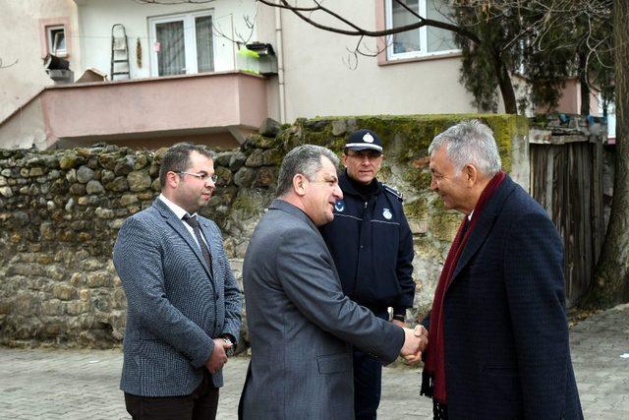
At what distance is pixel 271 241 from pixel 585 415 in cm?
381

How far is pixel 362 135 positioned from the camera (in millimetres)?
5355

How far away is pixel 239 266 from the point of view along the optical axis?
8.74 m

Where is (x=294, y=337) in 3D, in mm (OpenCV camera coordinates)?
(-83, 529, 3518)

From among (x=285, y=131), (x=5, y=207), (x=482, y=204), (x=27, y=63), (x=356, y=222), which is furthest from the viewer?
(x=27, y=63)

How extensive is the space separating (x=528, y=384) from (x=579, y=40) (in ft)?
30.7

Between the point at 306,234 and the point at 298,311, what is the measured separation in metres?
0.32

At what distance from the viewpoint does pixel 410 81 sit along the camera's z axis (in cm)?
1466

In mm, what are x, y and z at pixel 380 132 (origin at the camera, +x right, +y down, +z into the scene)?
(608, -712, 7785)

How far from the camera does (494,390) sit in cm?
328

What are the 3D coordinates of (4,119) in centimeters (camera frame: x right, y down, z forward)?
(-628, -183, 1719)

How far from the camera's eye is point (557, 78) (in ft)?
43.0

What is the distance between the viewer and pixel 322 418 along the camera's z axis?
357 cm

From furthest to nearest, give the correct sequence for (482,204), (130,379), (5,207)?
1. (5,207)
2. (130,379)
3. (482,204)

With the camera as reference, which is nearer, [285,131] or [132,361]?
[132,361]

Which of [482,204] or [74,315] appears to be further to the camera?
[74,315]

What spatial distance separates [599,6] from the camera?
10547mm

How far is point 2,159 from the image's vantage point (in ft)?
32.9

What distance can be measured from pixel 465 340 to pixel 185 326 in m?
1.35

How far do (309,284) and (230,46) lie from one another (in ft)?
45.4

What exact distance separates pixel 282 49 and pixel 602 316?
818 centimetres

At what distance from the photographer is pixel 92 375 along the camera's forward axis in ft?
27.6

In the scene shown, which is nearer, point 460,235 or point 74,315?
point 460,235
